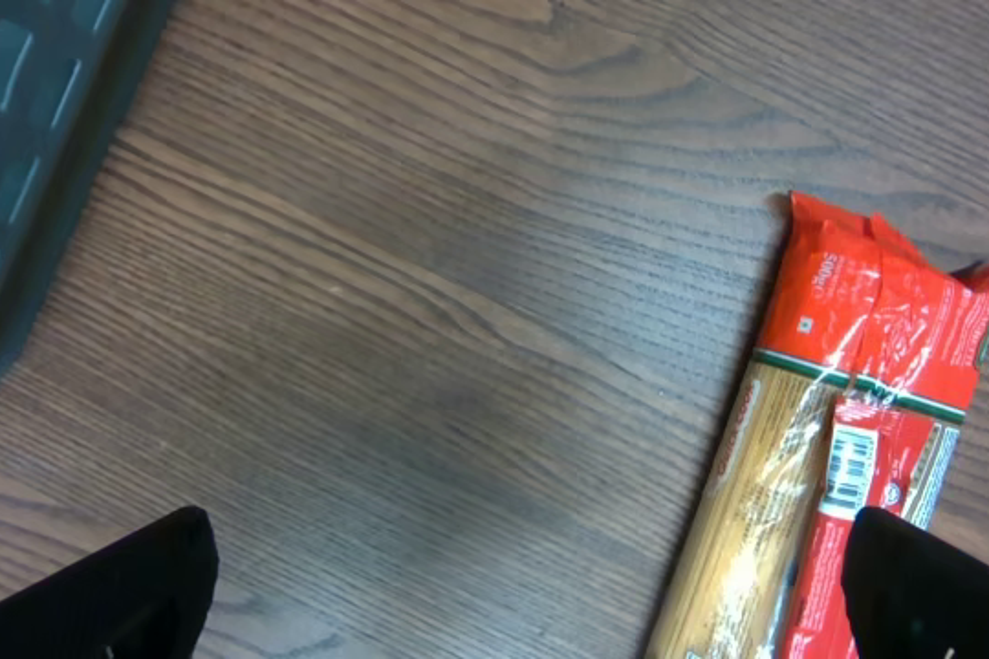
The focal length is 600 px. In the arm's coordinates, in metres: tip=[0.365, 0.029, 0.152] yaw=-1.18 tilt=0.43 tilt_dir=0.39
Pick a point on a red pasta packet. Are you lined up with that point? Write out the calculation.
Red pasta packet: at (911, 354)
Going straight down, the gripper lands at: (519, 402)
Gap right in the picture: about 0.143 m
Gap up in the picture: about 0.023 m
Picture right, in the arm's axes = (cos(yaw), sin(yaw)) = (cos(-1.18), sin(-1.18)) = (0.381, -0.925)
Picture up, in the arm's axes = (-sin(yaw), cos(yaw)) = (0.925, 0.381)
Move = gap right * picture right + gap up * picture up = 0.143 * (0.381, -0.925) + 0.023 * (0.925, 0.381) = (0.076, -0.124) m
Target = tip + move = (0.365, 0.029) + (0.076, -0.124) = (0.441, -0.095) m
Distance to move = sqrt(0.076^2 + (-0.124)^2) = 0.145 m
Lined up (within 0.02 m)? 0.145 >= 0.02, so no
